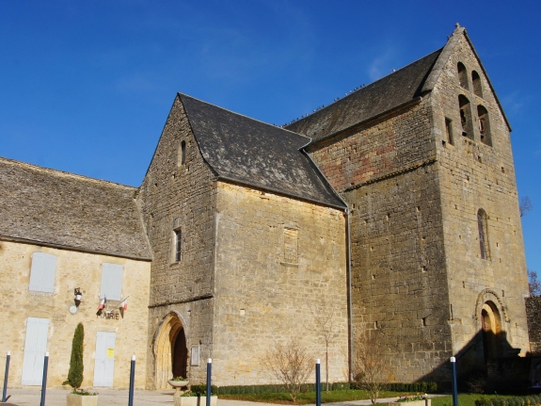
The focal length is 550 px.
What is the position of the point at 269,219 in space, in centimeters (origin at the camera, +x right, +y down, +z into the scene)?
(-4, 64, 2071)

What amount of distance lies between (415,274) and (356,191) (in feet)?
15.3

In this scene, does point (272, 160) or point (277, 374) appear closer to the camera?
point (277, 374)

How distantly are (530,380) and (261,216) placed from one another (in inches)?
410

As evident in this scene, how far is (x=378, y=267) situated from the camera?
21.4 meters

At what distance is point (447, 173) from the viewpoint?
2041 centimetres

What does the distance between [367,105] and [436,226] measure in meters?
7.25

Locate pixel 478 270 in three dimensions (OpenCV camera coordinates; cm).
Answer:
(750, 245, 2017)

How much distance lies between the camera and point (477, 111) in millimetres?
23385

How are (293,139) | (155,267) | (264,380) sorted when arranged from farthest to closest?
(293,139), (155,267), (264,380)

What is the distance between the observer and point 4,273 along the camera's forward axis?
750 inches

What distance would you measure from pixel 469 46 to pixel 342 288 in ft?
38.3

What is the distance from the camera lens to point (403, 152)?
2159cm

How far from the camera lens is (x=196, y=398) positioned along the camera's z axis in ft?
41.2

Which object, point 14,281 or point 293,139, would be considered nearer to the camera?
point 14,281

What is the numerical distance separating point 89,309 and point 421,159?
13.7 metres

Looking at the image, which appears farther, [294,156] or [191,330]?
[294,156]

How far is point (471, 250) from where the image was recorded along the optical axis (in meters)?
20.2

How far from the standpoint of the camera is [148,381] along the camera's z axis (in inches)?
834

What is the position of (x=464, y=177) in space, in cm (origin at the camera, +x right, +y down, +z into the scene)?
(730, -96, 2107)

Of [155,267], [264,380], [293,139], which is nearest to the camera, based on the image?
[264,380]

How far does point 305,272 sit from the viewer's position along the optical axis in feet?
69.6

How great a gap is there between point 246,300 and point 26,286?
7.90 meters
